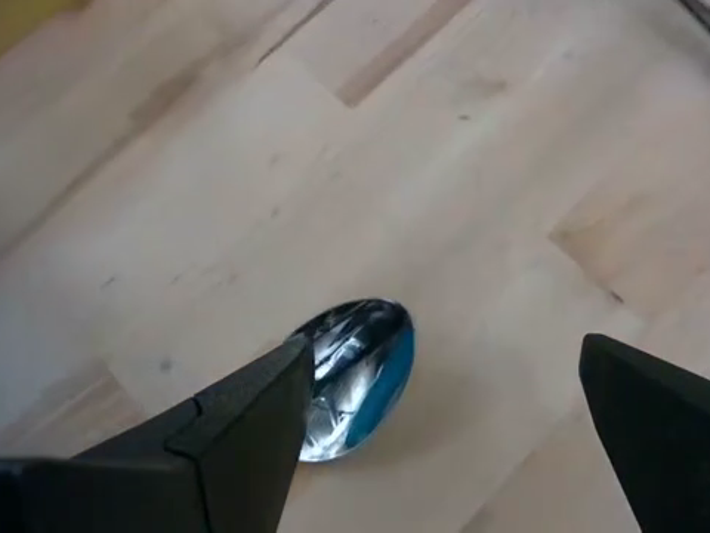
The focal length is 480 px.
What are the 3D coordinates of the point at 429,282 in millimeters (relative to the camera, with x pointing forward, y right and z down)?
(166, 26, 5)

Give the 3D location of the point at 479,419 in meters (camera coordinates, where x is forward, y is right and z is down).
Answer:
(0.152, 0.041, 0.050)

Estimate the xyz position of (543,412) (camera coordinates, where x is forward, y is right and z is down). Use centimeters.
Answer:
(14.9, 6.1, 4.7)

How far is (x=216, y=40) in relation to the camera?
0.206 meters

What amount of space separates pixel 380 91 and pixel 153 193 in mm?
96

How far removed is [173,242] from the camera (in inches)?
7.30

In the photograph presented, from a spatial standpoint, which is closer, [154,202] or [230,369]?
[230,369]

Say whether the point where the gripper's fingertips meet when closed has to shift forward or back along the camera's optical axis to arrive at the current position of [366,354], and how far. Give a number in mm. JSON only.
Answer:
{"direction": "forward", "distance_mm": 29}

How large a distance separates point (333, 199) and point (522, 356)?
0.087 m

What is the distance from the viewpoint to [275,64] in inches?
7.83

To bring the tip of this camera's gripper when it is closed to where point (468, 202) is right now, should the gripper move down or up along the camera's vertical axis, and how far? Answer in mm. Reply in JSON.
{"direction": "up", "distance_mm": 43}

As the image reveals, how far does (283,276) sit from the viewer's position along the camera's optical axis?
0.575 ft

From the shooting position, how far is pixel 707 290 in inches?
5.88

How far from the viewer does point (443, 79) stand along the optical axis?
185 millimetres

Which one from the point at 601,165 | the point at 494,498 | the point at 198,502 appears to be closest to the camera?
the point at 198,502

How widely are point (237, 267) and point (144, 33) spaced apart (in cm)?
11.5

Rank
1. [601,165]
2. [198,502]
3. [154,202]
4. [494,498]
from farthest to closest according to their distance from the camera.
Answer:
[154,202], [601,165], [494,498], [198,502]

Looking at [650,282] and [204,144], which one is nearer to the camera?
[650,282]

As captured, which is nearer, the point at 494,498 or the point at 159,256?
the point at 494,498

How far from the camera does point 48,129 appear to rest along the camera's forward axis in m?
0.207

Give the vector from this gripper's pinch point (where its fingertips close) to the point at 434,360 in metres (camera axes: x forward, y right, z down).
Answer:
(0.051, 0.005, 0.011)

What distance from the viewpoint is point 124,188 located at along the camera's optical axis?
0.195 m

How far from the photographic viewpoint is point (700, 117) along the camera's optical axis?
0.165 m

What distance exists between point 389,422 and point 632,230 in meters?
0.107

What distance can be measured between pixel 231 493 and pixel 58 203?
17.0cm

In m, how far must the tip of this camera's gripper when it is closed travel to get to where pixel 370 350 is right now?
0.034

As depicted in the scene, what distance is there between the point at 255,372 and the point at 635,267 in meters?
0.134
